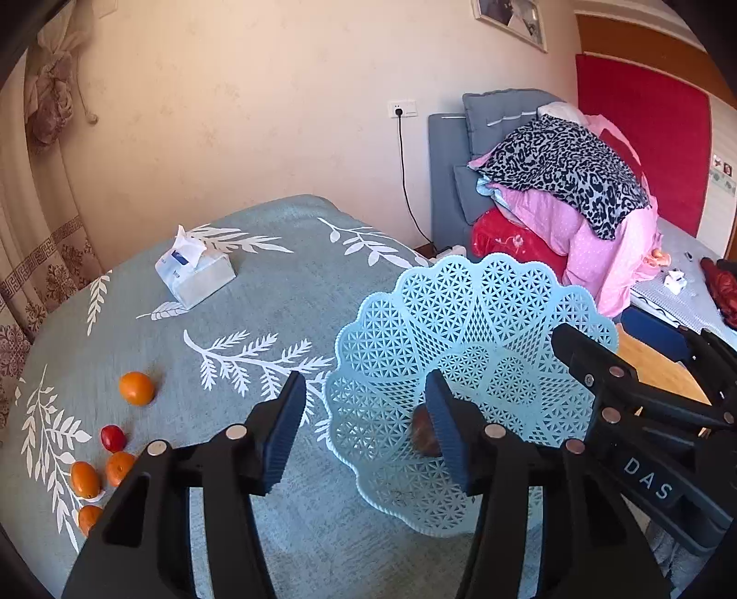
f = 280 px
Checking: how far is the spot at pixel [532, 317] from my camera right now?
Answer:
224 millimeters
how far apart the spot at pixel [390, 186] and the spot at pixel [336, 213]
Answer:
992 millimeters
Estimate the distance from the camera to the spot at pixel [336, 213].
Answer:
528 millimeters
What's the camera's distance to the spot at pixel [509, 337]?
Answer:
236 millimeters
For this image, determine the depth of the spot at pixel [390, 186].
Answer:
1397 millimeters
distance from camera to the spot at pixel [419, 213]?
Answer:
1583 millimeters
From the viewpoint of this shot, is the spot at pixel [438, 408] under 40 millimeters away? Answer yes or no.
Answer:
no
Can you tell how far the spot at pixel [365, 524] is from the camera?
Answer:
148 millimeters
